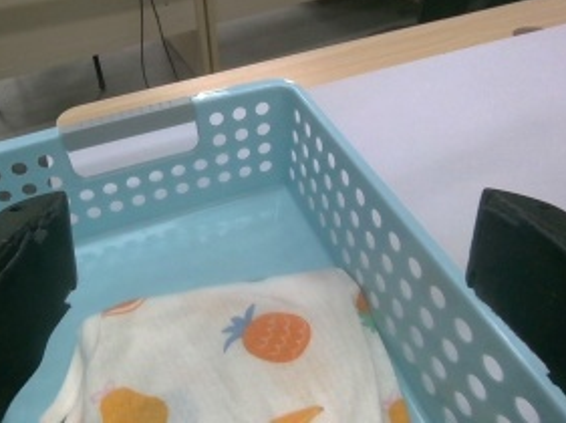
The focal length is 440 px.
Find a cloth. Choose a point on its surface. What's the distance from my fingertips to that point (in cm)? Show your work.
Where the fingertips would meet: at (265, 210), depth ≈ 11.4 cm
Cloth: at (234, 353), depth ≈ 21.7 cm
Ahead = object depth - fingertip depth = 21.7 - 11.4 = 10.3 cm
Right of the fingertips ≈ -0.6 cm
Down from the fingertips ≈ 7.8 cm
Straight-line distance = √(ahead² + right² + down²) = √(10.3² + (-0.6)² + 7.8²) = 12.9 cm
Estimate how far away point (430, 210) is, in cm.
29.9
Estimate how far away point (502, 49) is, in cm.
45.0
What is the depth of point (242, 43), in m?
1.896
